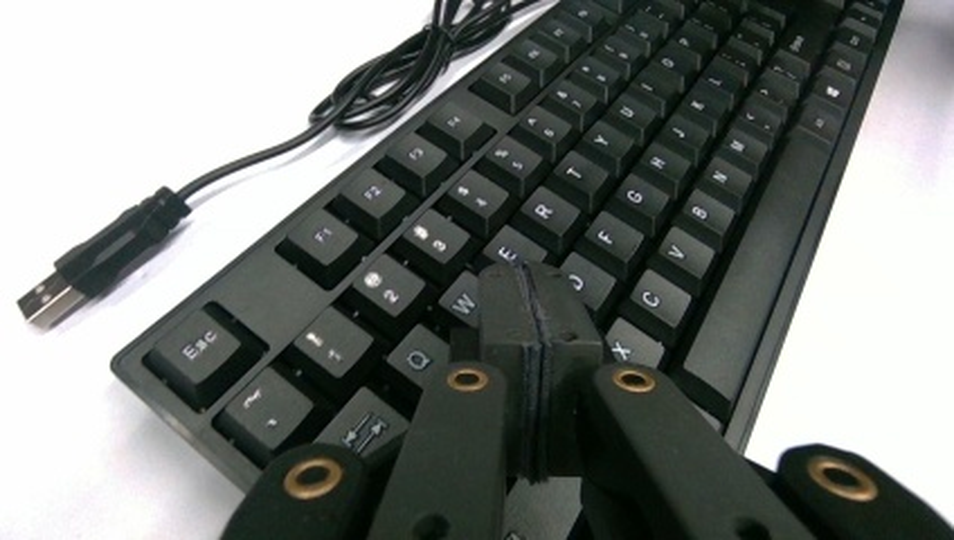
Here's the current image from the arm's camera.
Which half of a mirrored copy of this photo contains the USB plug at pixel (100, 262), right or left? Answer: right
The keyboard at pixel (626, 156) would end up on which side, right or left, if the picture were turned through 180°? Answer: left
